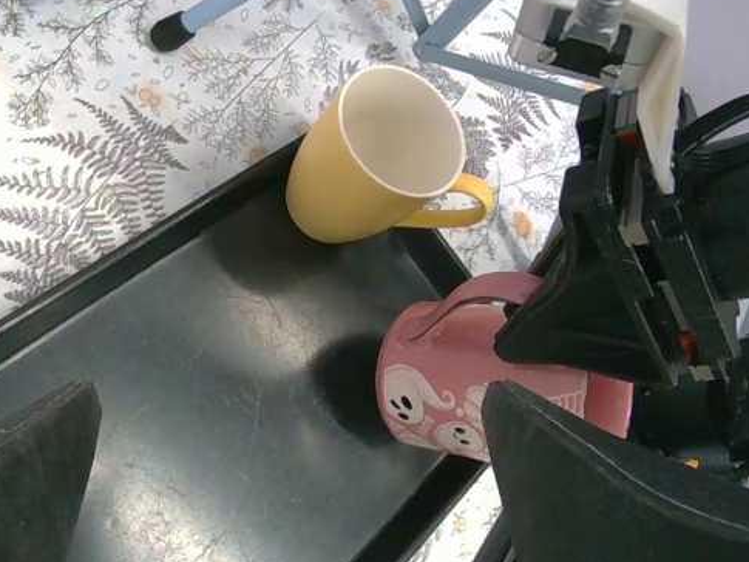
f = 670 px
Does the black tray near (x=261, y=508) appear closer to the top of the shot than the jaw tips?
No
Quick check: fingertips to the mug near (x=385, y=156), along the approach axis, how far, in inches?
10.4 in
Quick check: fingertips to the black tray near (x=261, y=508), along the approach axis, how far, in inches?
2.9 in
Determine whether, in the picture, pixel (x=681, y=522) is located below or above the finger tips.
Below
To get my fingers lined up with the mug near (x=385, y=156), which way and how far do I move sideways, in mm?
Right: 53 mm
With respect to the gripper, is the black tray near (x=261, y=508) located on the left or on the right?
Left
